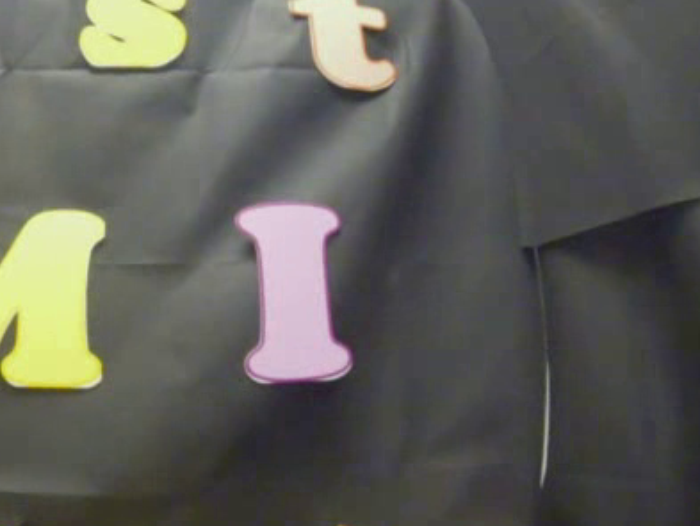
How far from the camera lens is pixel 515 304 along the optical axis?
926mm

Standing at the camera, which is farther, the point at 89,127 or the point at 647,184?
the point at 89,127

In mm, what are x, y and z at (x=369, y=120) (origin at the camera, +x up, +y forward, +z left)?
(281, 982, -46)

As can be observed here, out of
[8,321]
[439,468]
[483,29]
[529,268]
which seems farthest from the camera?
[483,29]

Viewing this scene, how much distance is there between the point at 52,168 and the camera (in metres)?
0.79

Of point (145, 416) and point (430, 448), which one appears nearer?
point (145, 416)

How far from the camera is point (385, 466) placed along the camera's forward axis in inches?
31.81

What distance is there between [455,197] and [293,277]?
1.081 ft

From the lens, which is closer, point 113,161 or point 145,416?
point 145,416

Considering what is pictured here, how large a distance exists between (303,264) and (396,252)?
159mm

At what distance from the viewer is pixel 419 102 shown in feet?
3.30

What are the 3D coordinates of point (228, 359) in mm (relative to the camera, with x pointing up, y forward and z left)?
(-155, 784, 169)

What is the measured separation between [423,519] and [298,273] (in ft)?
1.55

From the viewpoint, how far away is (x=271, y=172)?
904 mm

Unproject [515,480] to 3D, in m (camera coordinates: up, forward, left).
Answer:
(-0.377, 0.839, -0.291)

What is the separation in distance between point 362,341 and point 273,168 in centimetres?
33.8

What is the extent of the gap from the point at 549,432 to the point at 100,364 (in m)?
0.70

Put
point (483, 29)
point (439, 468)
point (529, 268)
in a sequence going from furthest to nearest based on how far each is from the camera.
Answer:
point (483, 29) → point (529, 268) → point (439, 468)

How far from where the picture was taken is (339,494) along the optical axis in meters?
0.78

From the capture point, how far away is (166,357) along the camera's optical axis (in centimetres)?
75.9

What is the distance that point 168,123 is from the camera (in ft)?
2.89

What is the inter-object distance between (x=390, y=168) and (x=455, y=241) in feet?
0.56

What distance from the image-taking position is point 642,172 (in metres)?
0.73
